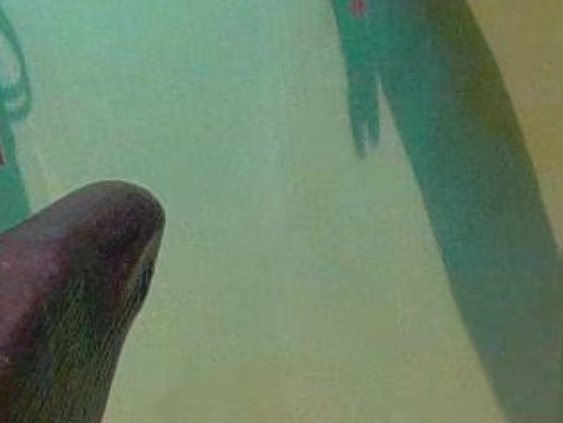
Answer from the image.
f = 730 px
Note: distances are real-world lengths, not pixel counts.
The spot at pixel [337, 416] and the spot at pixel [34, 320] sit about 192mm from each other.
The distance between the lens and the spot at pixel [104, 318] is 85mm.
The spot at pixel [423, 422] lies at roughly 269mm from the camera.
